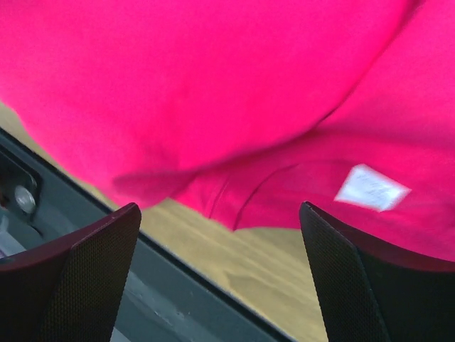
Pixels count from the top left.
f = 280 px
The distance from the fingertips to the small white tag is 8.9 cm.
